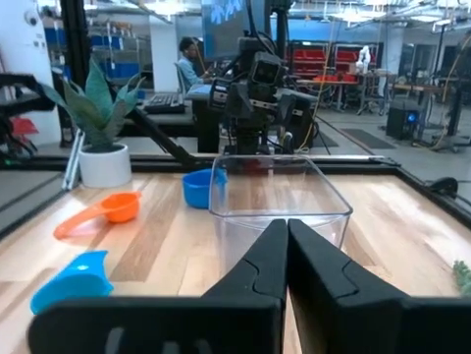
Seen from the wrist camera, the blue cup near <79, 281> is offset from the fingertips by 0.20 m left.
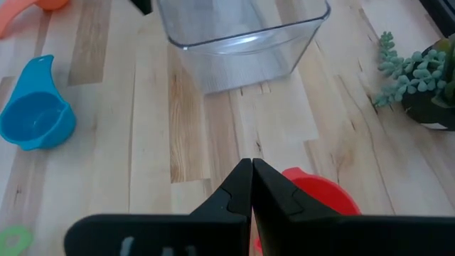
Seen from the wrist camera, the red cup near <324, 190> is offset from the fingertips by 0.07 m right.
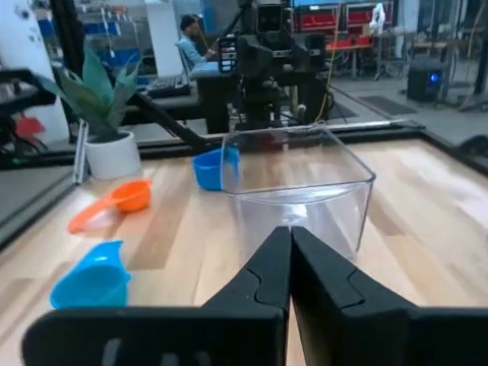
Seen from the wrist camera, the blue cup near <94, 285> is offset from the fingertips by 0.18 m left.
